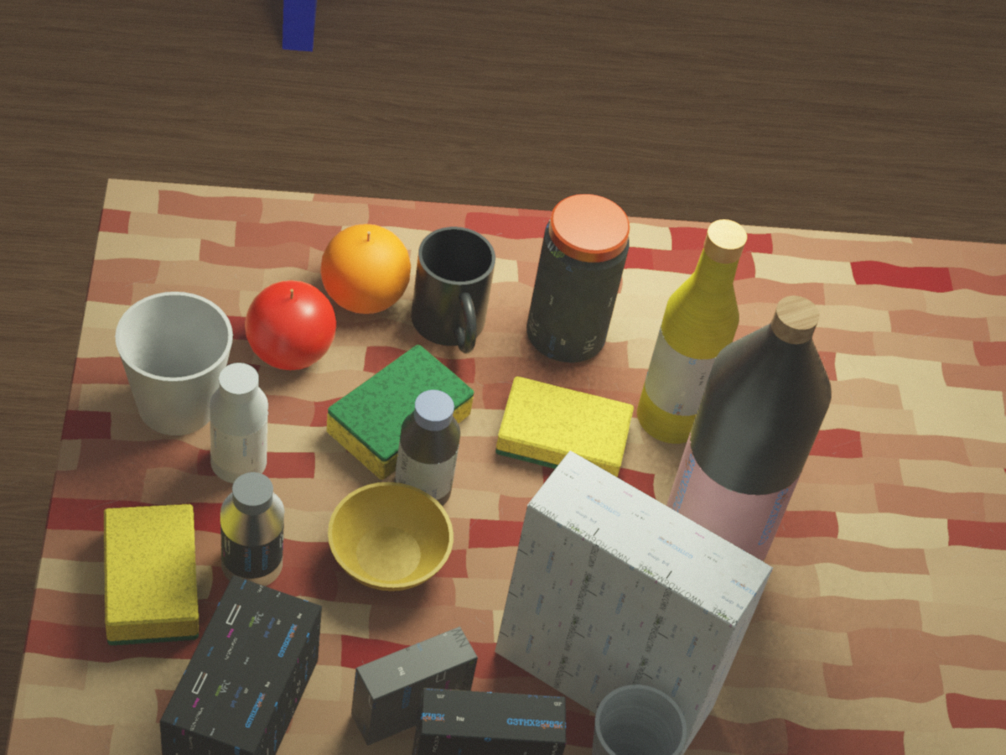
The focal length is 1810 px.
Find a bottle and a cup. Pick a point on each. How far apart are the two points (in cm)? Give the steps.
Bottle: pixel (238, 424), depth ~ 141.0 cm
Cup: pixel (173, 351), depth ~ 151.0 cm
Offset in the image plane ~ 9.0 cm
Depth offset = 151.0 - 141.0 = 10.0 cm
Total distance = sqrt(offset in the image plane**2 + depth offset**2) = sqrt(9.0**2 + 10.0**2) = 13.5 cm
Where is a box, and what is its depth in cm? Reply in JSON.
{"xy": [624, 595], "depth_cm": 125.0}
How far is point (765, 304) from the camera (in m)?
1.660
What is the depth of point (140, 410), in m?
1.484
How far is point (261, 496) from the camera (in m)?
1.344
